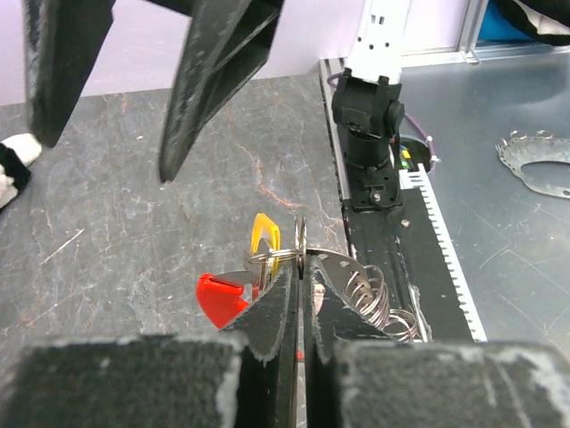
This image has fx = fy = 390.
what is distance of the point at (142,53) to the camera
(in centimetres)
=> About 74.8 centimetres.
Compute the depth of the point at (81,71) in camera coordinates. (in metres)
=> Estimated at 0.144 metres.
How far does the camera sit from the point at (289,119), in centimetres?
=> About 67.1 centimetres.
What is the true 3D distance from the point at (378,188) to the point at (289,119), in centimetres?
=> The distance is about 22.4 centimetres.
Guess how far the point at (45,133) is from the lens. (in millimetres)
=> About 131 millimetres.
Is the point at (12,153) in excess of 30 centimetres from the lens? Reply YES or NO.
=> YES
